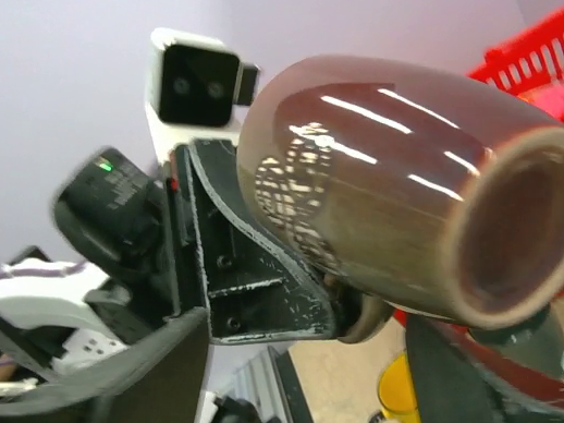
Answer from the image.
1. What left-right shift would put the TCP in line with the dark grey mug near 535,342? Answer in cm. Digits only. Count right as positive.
22.8
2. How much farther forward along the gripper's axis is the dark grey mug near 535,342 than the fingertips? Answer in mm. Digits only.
133
